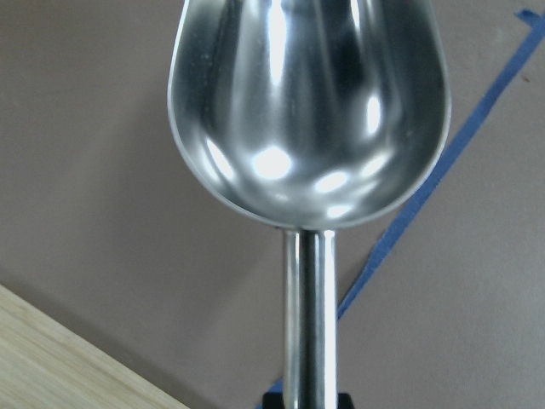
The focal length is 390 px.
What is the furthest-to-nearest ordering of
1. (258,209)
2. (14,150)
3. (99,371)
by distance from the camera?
(14,150) > (99,371) > (258,209)

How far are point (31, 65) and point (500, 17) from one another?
0.319 metres

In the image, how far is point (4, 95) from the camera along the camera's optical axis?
264mm

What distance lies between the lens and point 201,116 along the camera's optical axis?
0.504ft

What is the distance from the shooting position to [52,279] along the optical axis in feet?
0.843

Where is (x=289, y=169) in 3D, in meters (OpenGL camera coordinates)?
(0.006, 0.013, -0.152)

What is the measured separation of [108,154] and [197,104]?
134 mm

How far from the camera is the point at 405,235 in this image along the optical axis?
0.257 metres

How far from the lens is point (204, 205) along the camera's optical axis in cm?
25.9

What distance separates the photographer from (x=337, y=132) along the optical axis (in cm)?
15.5

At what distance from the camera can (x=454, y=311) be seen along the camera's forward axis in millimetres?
254

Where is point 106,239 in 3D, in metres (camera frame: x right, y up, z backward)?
(-0.110, -0.024, -0.259)

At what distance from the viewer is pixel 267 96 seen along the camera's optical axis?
15.7cm

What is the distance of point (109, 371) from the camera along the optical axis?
0.240 meters

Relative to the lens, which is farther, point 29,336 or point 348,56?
point 29,336

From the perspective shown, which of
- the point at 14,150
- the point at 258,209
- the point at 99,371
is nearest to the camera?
the point at 258,209

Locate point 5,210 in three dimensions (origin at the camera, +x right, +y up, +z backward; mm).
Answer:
(-177, -5, -260)

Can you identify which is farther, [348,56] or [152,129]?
[152,129]

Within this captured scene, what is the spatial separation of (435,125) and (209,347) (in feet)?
0.624

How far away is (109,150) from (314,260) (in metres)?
0.196

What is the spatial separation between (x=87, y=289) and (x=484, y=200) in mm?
266

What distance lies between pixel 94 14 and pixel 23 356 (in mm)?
226

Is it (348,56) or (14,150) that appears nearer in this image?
(348,56)
